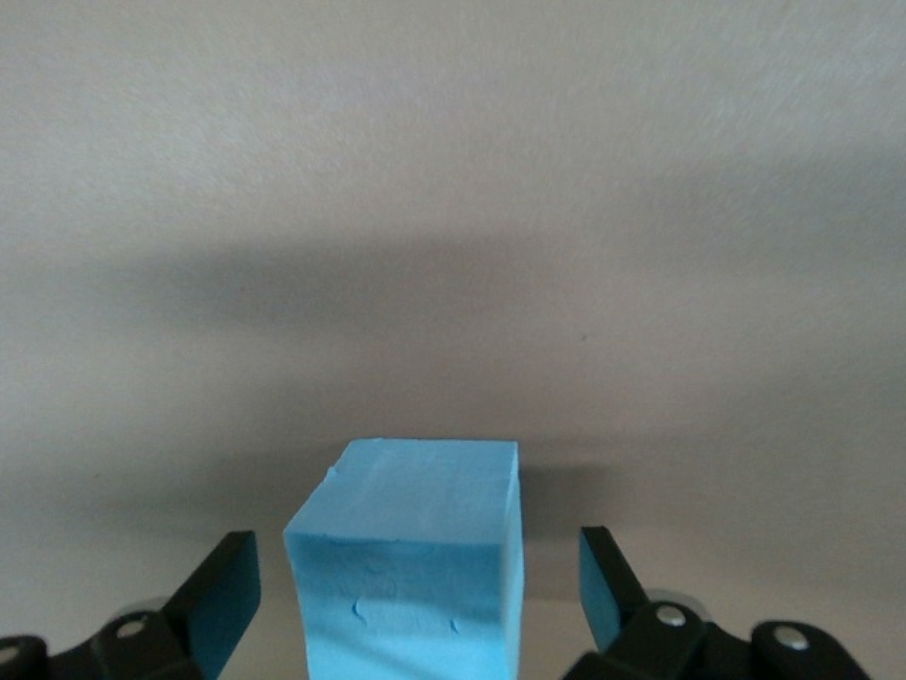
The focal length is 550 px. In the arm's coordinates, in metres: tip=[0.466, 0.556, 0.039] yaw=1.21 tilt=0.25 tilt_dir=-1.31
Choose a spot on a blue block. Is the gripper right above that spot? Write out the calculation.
Blue block: pixel (404, 560)
Where the gripper would land: (420, 541)
Gap right in the image ≈ 0.004 m
Gap up in the image ≈ 0.015 m (measured parallel to the ground, though from here the point appears below the landing spot)
Image right, in the arm's axes = (cos(yaw), sin(yaw)) = (cos(1.21), sin(1.21)) = (0.353, 0.936)
Image up, in the arm's axes = (-sin(yaw), cos(yaw)) = (-0.936, 0.353)
Move = gap right * image right + gap up * image up = 0.004 * (0.353, 0.936) + 0.015 * (-0.936, 0.353) = (-0.013, 0.009) m
New position = tip + move = (0.466, 0.556) + (-0.013, 0.009) = (0.453, 0.565) m
Distance to move = sqrt((-0.013)^2 + 0.009^2) = 0.016 m
Lined up (within 0.02 m)? 0.016 < 0.02, so yes
